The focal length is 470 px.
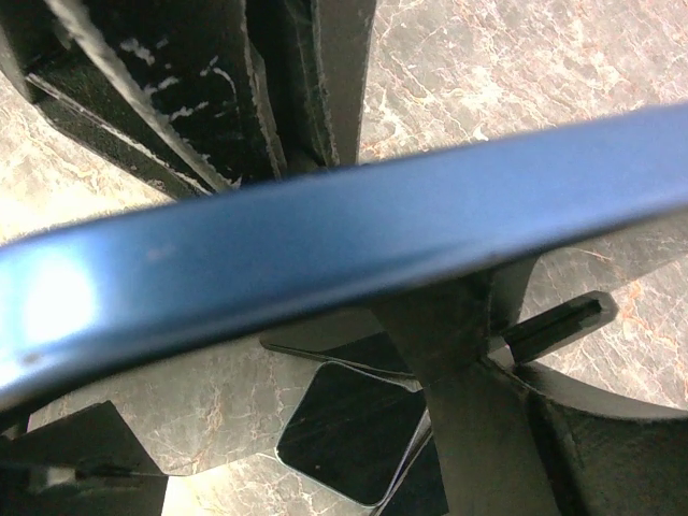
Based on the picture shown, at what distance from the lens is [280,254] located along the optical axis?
0.125 ft

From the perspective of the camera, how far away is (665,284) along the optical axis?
315 millimetres

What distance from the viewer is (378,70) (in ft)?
1.008

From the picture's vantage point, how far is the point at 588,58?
331 mm

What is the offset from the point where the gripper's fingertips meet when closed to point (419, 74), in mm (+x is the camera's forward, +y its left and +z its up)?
(162, -62, 138)

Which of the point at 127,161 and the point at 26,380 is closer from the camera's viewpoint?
the point at 26,380

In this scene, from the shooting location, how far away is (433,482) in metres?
0.270

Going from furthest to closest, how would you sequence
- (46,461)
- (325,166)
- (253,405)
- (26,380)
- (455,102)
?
1. (455,102)
2. (253,405)
3. (325,166)
4. (46,461)
5. (26,380)

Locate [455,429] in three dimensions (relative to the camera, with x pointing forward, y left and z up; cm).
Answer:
(11.4, -2.7, -4.1)

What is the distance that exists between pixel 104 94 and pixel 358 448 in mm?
236

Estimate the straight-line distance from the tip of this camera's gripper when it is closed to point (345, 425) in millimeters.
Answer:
142

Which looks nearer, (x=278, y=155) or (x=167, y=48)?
(x=167, y=48)

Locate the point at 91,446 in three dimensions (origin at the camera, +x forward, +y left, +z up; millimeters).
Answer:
(77, 44, -33)

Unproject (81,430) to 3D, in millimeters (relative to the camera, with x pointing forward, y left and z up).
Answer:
(73, 44, -29)

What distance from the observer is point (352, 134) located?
3.65 inches

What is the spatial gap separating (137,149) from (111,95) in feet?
0.067

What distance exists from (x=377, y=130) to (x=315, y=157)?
0.224 metres

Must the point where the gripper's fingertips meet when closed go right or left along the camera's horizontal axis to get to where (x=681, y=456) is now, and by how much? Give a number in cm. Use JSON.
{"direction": "right", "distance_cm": 4.8}

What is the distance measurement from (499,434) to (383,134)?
0.240 m

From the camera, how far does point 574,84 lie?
1.071ft

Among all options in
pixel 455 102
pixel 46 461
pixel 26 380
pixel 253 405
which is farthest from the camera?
pixel 455 102

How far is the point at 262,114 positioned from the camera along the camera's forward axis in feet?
0.235

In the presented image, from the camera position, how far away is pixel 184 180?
0.351ft

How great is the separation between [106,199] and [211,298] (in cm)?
27.2

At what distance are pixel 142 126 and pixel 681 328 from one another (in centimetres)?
34.8

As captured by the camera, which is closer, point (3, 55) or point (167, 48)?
point (167, 48)

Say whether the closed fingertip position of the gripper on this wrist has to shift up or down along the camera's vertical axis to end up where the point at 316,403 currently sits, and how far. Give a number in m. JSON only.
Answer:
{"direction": "down", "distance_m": 0.067}
